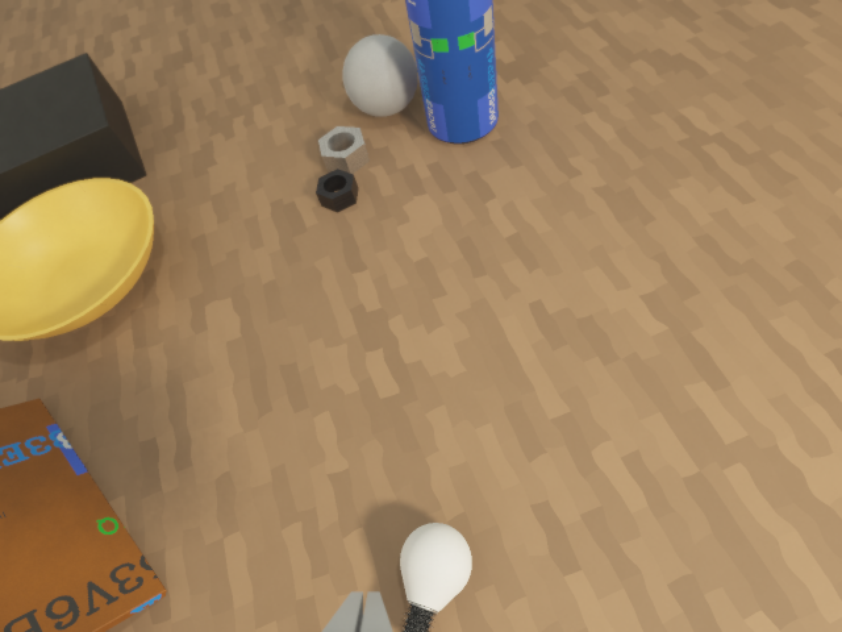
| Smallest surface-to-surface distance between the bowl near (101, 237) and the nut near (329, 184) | 0.107 meters |
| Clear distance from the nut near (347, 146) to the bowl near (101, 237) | 0.120 meters |
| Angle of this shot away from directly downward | 34 deg |
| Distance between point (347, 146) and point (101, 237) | 0.194 meters |
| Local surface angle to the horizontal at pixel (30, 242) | 46 deg |
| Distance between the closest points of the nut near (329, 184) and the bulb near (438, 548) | 0.224 meters |
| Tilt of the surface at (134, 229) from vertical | 51 deg |
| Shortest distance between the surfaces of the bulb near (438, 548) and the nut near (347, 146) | 0.257 meters |
